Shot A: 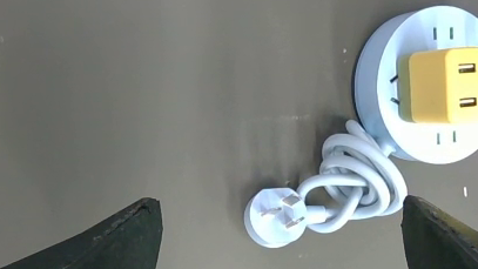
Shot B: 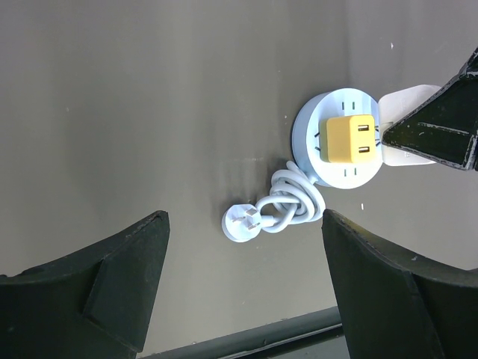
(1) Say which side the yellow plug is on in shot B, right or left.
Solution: right
